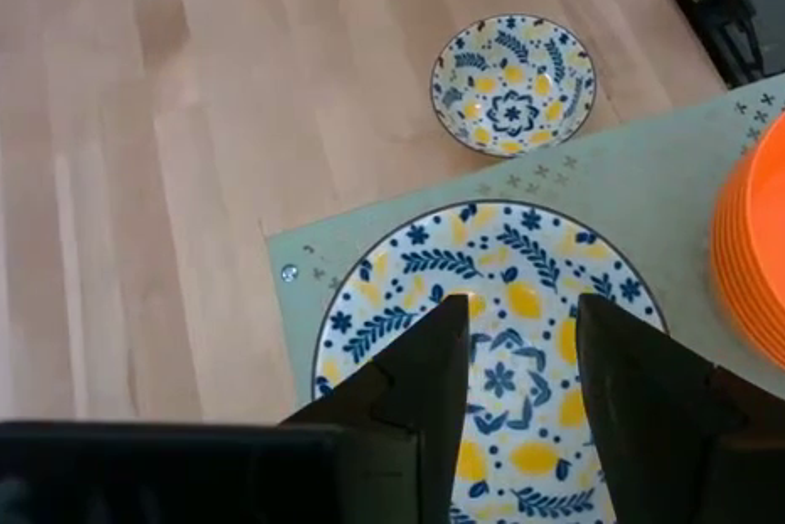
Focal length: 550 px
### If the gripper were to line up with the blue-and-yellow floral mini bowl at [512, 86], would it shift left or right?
Right

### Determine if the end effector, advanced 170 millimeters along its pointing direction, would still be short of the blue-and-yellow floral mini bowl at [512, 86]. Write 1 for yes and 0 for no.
1

